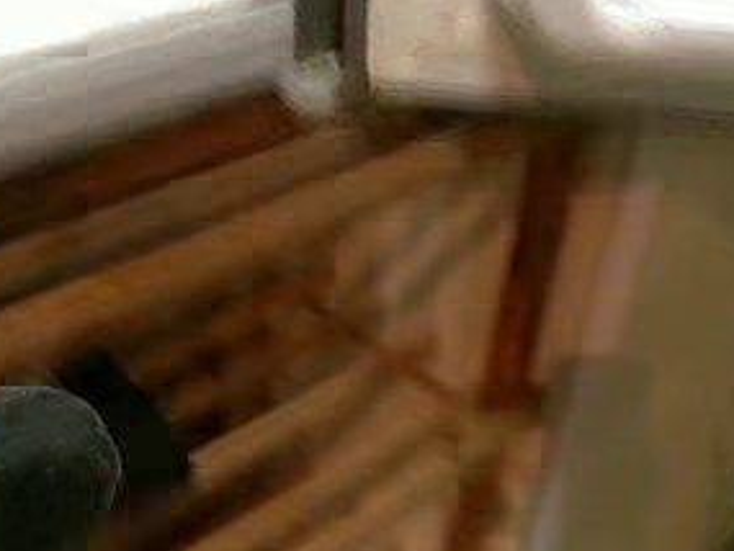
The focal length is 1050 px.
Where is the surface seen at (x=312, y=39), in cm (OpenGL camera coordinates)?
(-2.1, 9.0, -41.1)

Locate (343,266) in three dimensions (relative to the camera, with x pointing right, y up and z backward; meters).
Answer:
(-0.012, 0.004, -0.552)

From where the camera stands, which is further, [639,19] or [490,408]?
[490,408]

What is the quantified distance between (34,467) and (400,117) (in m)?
0.349

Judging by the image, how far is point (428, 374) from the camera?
0.590 meters

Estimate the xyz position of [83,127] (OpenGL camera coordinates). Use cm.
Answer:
(-10.0, 5.2, -37.1)

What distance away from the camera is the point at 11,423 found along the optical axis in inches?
3.41

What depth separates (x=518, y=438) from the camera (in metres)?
0.615

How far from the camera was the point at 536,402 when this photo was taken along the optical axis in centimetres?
59.7

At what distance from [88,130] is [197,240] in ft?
0.205

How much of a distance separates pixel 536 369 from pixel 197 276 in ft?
0.944

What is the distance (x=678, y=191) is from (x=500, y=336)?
0.118 meters

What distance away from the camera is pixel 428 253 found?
0.546 m

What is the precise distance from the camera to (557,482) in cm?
64.6

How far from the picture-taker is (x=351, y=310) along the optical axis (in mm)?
568

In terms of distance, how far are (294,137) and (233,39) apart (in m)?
0.048

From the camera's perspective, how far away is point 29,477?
0.080m

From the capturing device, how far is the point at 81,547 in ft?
0.311

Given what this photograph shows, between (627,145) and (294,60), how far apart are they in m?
0.167
